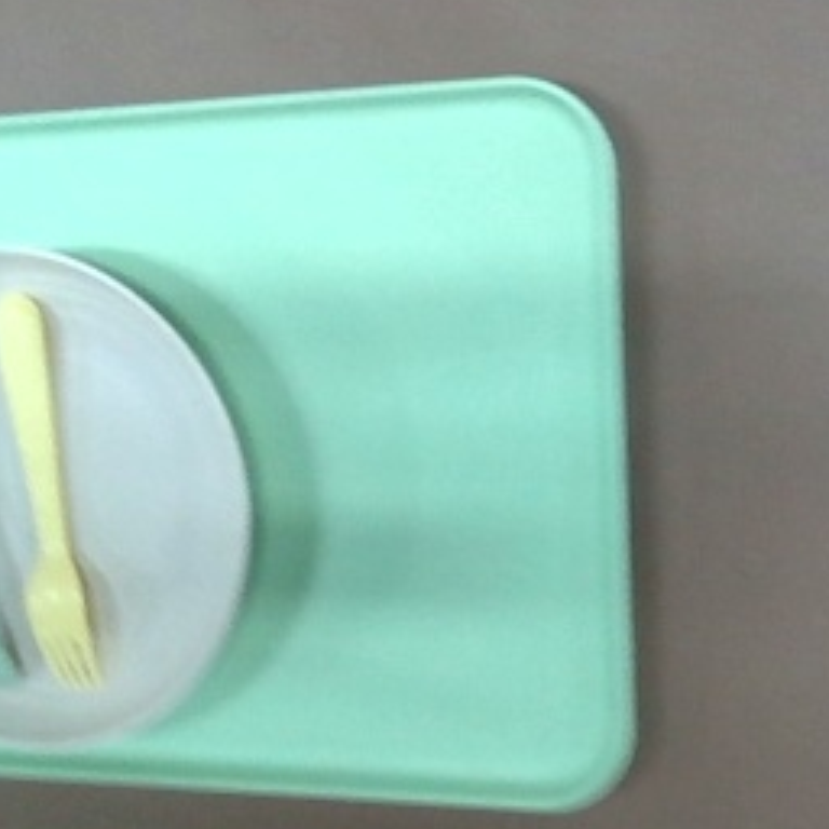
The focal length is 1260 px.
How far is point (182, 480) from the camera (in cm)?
48.7
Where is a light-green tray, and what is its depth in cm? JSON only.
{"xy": [383, 263], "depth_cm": 45.9}
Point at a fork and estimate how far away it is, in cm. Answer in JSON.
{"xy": [59, 613], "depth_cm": 49.3}
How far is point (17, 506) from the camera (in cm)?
50.2
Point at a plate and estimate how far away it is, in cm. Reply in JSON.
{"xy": [153, 451], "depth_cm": 48.7}
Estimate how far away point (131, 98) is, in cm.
47.7
